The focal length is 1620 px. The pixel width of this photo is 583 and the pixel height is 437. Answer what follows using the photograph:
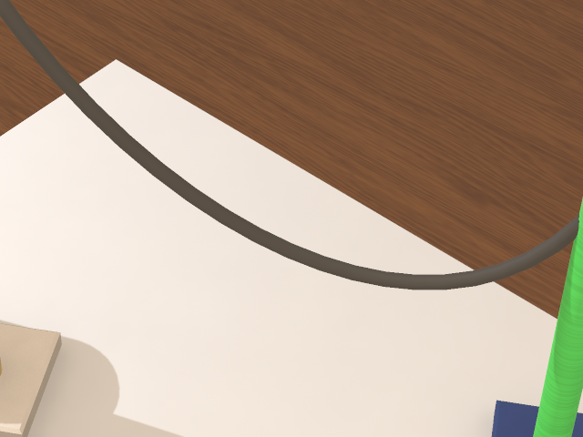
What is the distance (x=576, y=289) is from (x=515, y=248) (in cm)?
123.2

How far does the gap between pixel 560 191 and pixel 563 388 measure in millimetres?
1274

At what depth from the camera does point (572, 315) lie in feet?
2.71

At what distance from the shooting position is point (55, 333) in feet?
3.23

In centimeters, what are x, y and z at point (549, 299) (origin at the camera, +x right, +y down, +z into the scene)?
(31.5, 9.8, 197.8)

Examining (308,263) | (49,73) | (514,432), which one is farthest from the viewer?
(514,432)

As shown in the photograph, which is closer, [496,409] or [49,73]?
[49,73]

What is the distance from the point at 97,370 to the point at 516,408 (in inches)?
9.93

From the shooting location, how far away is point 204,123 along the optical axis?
114.7 centimetres

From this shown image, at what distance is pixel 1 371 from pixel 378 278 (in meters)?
0.25

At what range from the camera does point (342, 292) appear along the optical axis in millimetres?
1034

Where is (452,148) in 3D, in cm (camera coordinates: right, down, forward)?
(21.5, -9.3, 217.0)

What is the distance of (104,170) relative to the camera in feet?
3.64

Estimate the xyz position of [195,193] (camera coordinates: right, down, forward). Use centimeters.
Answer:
(-4.9, -1.3, 82.5)

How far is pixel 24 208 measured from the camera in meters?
1.08

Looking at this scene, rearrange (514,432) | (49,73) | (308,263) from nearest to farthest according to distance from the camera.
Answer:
1. (49,73)
2. (308,263)
3. (514,432)

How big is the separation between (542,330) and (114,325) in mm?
268

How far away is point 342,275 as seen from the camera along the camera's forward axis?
0.84m

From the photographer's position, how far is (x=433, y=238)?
2047mm

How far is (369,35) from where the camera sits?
2342 mm

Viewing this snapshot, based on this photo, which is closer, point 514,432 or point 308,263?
point 308,263

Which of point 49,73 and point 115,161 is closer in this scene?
point 49,73

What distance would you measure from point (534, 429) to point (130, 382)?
24.2 centimetres
